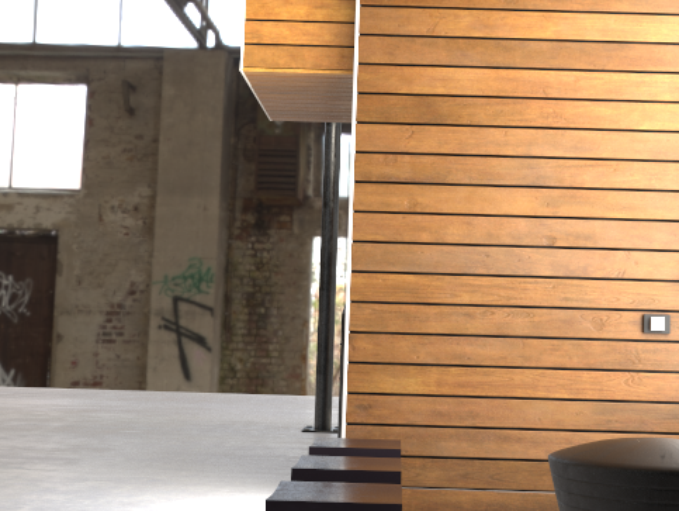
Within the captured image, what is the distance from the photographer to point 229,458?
801 centimetres

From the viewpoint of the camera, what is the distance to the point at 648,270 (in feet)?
18.0

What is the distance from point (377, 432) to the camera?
5.49 meters

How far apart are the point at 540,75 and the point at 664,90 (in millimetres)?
561

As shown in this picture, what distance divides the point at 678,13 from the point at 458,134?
1140mm

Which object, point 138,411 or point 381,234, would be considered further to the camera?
point 138,411

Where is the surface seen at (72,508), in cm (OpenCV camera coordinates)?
(-118, 112, 563)

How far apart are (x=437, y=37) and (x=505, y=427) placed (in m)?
1.77

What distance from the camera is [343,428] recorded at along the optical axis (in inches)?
217

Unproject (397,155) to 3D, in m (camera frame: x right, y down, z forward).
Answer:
(0.26, -0.45, 5.57)

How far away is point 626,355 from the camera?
5.46 metres

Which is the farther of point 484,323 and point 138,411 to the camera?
point 138,411

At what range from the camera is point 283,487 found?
3439 mm

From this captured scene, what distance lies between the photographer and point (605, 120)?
218 inches

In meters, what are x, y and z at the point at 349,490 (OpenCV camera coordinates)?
(0.03, 0.64, 3.42)

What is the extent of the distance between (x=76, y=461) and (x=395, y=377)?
2879 mm

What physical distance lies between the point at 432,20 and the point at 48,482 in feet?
10.2

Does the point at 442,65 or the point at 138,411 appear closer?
the point at 442,65

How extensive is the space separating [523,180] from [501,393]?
95 cm

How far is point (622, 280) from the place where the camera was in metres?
5.50

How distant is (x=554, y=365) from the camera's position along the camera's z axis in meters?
5.47
